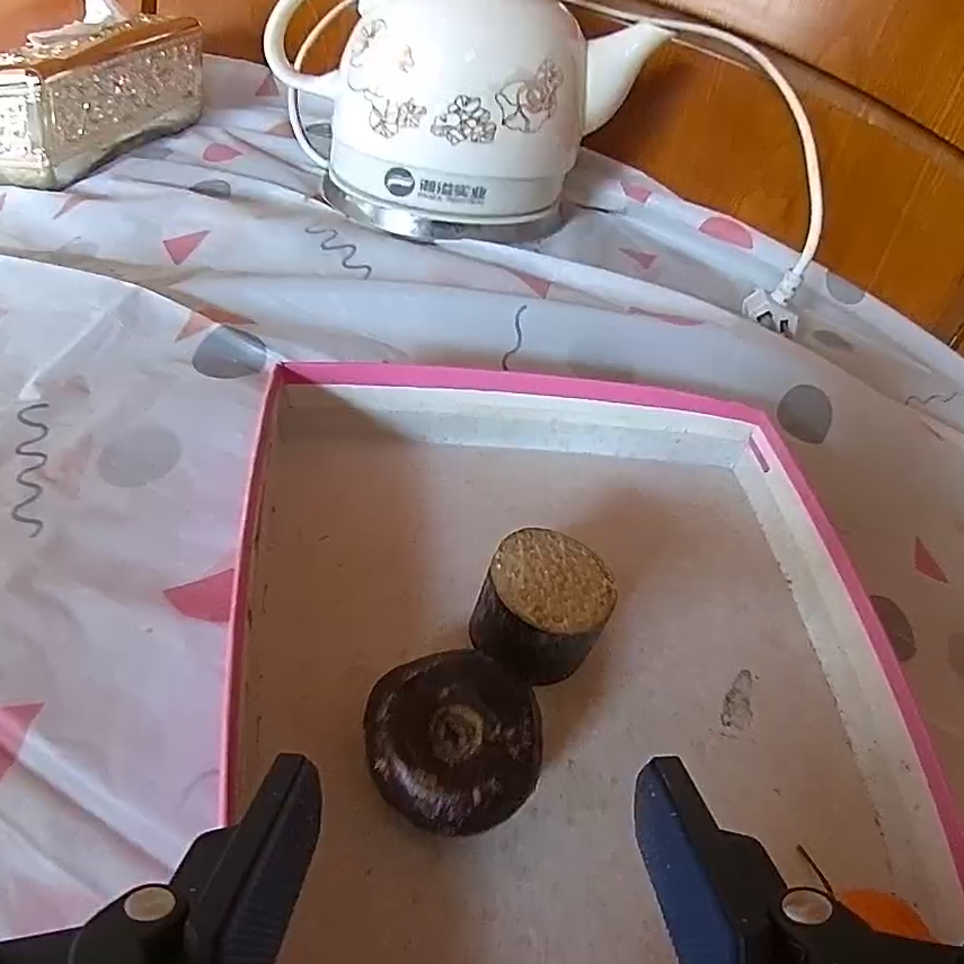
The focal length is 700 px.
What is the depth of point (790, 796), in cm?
18.4
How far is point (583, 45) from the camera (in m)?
0.296
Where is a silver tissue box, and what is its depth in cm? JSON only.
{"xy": [51, 108], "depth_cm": 30.4}
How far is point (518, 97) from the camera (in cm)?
29.2
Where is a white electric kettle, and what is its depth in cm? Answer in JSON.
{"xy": [470, 88], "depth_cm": 28.6}
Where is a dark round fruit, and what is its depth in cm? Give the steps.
Location: (452, 728)
Edge pixels: (444, 651), (463, 834)
Apparent span = √((463 − 444)² + (834 − 651)²) = 184 px
Actual span ≈ 4.3 cm
Depth = focal length × actual span / apparent span = 700 × 4.3 / 184 = 16.4 cm
